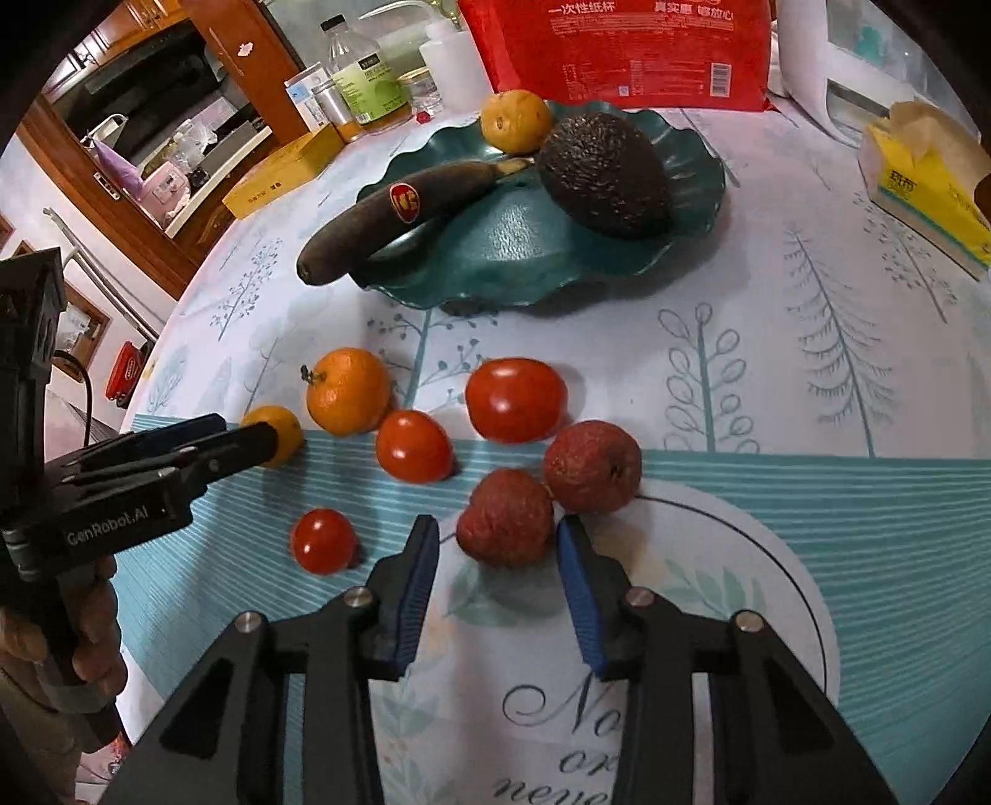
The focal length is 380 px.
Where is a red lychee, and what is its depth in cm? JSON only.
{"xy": [505, 517], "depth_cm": 10.9}
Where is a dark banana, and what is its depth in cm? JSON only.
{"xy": [384, 217], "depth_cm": 16.5}
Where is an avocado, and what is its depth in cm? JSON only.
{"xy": [604, 174], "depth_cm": 13.4}
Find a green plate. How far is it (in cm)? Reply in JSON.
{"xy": [514, 248], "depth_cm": 18.4}
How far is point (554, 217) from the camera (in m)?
0.186
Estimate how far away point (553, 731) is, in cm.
9.8
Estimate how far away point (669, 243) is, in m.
0.133
